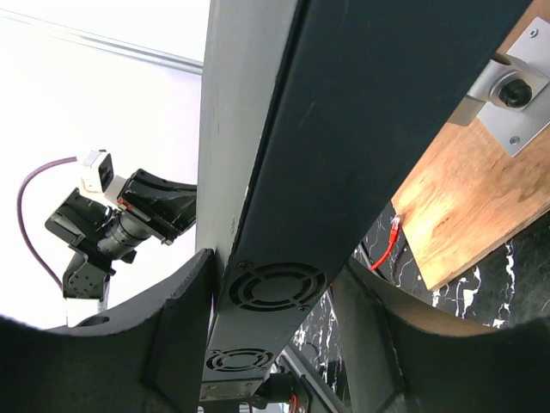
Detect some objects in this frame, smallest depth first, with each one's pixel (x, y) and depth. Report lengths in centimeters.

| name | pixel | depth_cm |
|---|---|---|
| metal bracket | [229, 390] | 22.4 |
| metal bracket | [514, 129] | 33.4 |
| wooden board | [466, 197] | 38.1 |
| red ethernet cable | [395, 230] | 50.9 |

